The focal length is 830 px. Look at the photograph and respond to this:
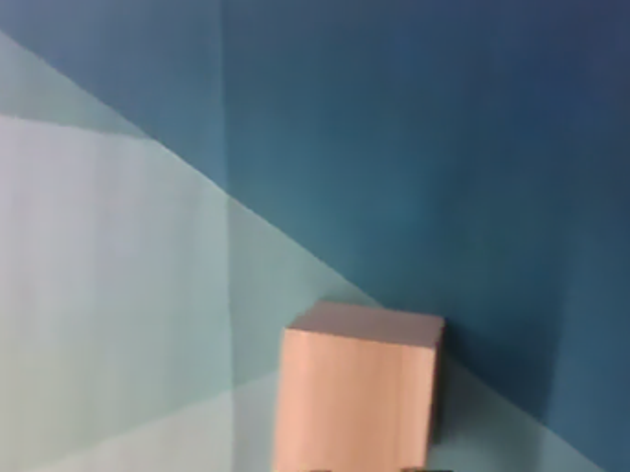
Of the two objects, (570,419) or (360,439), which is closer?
(360,439)

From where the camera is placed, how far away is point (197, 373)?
0.38 m

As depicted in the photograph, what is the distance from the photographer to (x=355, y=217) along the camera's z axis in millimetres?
357

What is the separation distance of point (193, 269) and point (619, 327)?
0.612 ft

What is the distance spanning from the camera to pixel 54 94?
14.99 inches

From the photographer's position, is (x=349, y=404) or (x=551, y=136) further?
(x=551, y=136)

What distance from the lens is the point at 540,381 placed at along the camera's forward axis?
0.35 meters

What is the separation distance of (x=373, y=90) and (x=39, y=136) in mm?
153

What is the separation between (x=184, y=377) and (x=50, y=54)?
15.5cm

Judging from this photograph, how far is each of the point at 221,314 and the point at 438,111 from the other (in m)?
0.13

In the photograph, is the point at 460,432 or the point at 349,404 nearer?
the point at 349,404

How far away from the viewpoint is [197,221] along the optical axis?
373mm

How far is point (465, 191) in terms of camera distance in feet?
1.13

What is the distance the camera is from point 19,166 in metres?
0.39

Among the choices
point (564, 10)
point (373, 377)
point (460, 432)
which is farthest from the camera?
point (460, 432)

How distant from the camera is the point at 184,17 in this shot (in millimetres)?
363

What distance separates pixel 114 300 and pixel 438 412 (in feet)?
0.51

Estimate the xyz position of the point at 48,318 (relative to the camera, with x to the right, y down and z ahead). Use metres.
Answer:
(-0.122, 0.038, 0.394)

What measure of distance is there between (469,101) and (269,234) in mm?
103

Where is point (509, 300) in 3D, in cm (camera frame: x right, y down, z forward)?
(8.3, 2.7, 34.6)

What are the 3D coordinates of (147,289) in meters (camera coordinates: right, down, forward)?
(-0.075, 0.024, 0.382)

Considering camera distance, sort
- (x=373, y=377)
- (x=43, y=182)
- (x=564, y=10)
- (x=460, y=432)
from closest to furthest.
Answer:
(x=373, y=377) < (x=564, y=10) < (x=460, y=432) < (x=43, y=182)

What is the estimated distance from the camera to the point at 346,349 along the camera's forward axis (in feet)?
1.00
